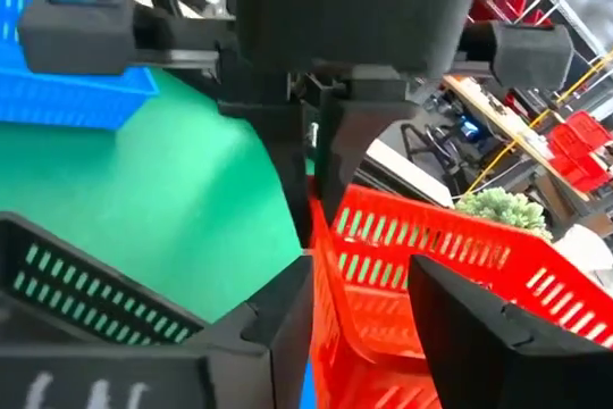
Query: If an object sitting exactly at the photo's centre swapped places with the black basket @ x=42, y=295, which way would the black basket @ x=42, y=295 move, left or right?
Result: right
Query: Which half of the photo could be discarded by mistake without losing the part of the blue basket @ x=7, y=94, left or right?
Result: right
